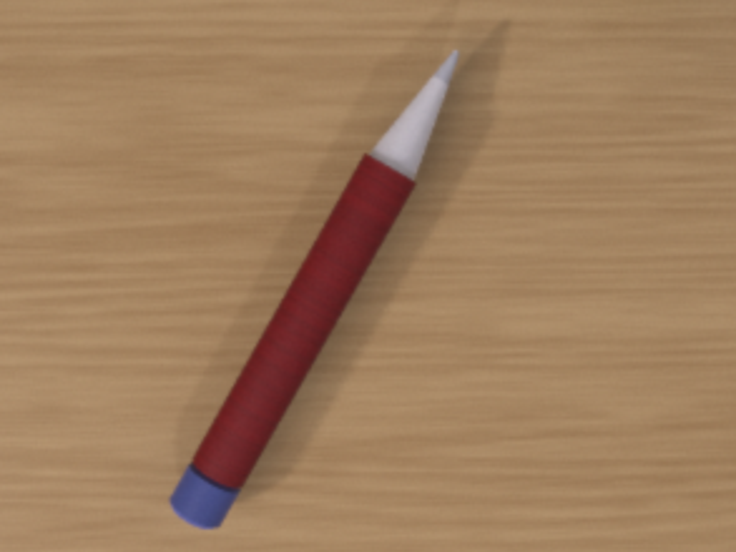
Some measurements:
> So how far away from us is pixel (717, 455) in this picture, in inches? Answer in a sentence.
From the viewpoint of this photo, pixel (717, 455) is 8.0 in away.
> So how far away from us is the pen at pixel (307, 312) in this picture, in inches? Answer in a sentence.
From the viewpoint of this photo, the pen at pixel (307, 312) is 7.4 in away.
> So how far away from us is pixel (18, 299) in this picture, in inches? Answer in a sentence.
From the viewpoint of this photo, pixel (18, 299) is 7.7 in away.
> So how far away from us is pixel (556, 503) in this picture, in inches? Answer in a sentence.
From the viewpoint of this photo, pixel (556, 503) is 8.0 in away.
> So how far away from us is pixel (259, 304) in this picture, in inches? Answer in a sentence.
From the viewpoint of this photo, pixel (259, 304) is 7.8 in away.
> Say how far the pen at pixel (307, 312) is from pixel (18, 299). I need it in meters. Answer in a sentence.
A string stretched from the pen at pixel (307, 312) to pixel (18, 299) would measure 0.051 m.
